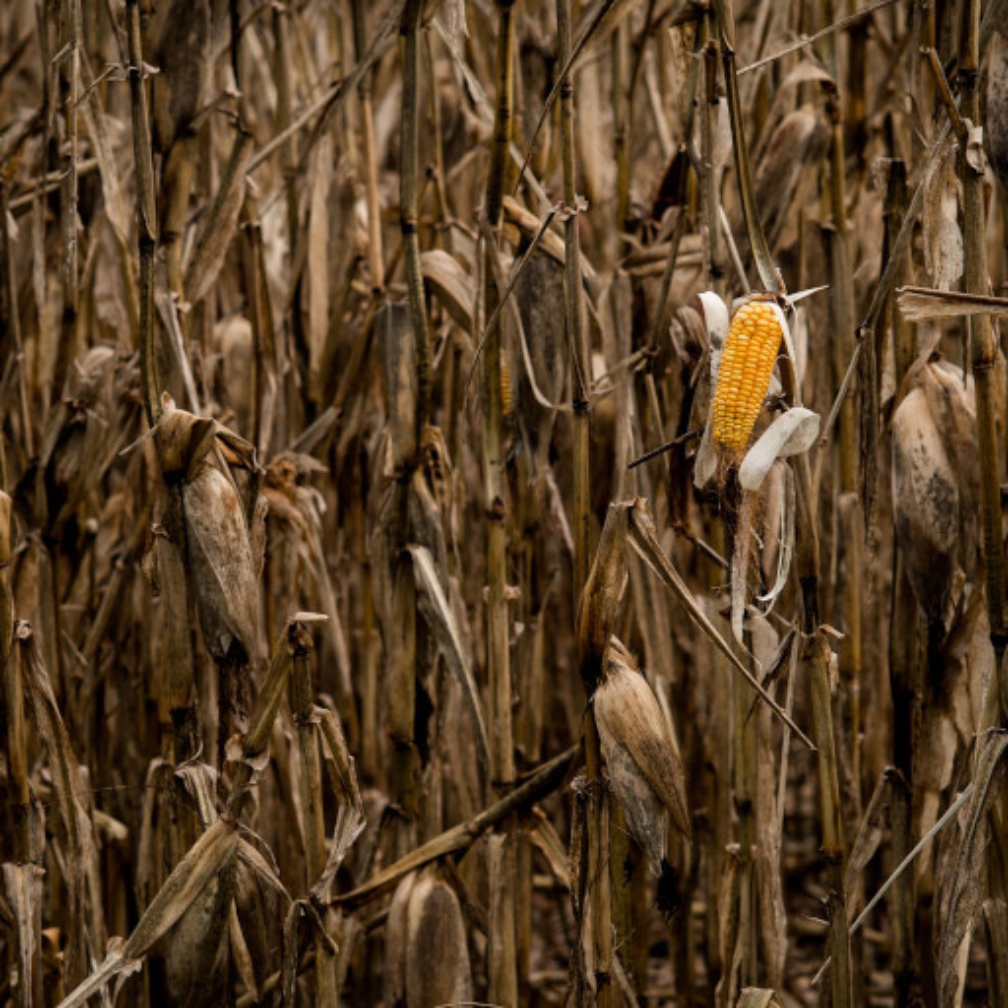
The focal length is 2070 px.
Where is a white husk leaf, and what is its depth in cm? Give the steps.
Position in the image: (778, 445)
Opposite edges: (739, 481), (818, 414)
Apparent size = √((818 − 739)² + (481 − 414)²) = 104 px
Actual size ≈ 10.3 cm
Depth = focal length × actual size ÷ apparent size = 2070 × 10.3 ÷ 104 = 205.0 cm
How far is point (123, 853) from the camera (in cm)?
315.1
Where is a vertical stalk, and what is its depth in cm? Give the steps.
Position in the image: (501, 512)
Opposite edges: (501, 0), (501, 1001)
Apparent size = 1001 − 0 = 1001 px
Actual size ≈ 125.0 cm
Depth = focal length × actual size ÷ apparent size = 2070 × 125.0 ÷ 1001 = 258.5 cm
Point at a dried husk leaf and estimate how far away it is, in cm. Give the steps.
Position in the image: (63, 800)
Opposite edges: (24, 623), (83, 965)
Apparent size = √((83 − 24)² + (965 − 623)²) = 347 px
Actual size ≈ 42.5 cm
Depth = focal length × actual size ÷ apparent size = 2070 × 42.5 ÷ 347 = 253.5 cm
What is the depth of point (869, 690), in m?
3.459
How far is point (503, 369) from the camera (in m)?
2.618
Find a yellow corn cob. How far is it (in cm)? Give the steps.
Position in the image: (745, 373)
Opposite edges: (727, 449), (762, 302)
Apparent size = √((762 − 727)² + (449 − 302)²) = 151 px
Actual size ≈ 15.1 cm
Depth = focal length × actual size ÷ apparent size = 2070 × 15.1 ÷ 151 = 207.0 cm
